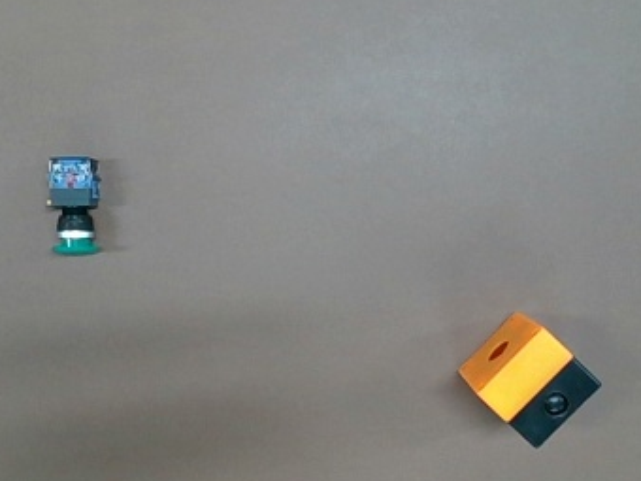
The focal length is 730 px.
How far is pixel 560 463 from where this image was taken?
0.642m

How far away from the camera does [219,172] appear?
2.025 ft

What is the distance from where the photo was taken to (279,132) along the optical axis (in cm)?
61.6

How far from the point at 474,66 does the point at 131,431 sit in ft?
1.408

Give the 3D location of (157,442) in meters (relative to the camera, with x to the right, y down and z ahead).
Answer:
(-0.145, 0.179, 0.634)

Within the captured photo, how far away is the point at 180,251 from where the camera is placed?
0.622m

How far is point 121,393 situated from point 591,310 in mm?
413

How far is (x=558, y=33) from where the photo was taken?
614 mm

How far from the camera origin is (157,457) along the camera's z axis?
2.084ft

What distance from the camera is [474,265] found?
62.7cm

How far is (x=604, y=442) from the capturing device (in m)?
0.641

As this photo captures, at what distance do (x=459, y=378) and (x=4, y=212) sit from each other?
16.43 inches

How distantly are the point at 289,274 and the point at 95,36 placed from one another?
257mm

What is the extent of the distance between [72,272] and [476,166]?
1.166 feet

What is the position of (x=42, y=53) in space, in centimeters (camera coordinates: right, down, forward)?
(-23.3, -15.6, 60.7)

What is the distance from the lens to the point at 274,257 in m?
0.624

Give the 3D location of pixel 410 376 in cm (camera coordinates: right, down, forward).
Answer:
(7.7, 11.8, 63.4)

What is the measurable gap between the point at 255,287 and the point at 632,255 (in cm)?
32.2
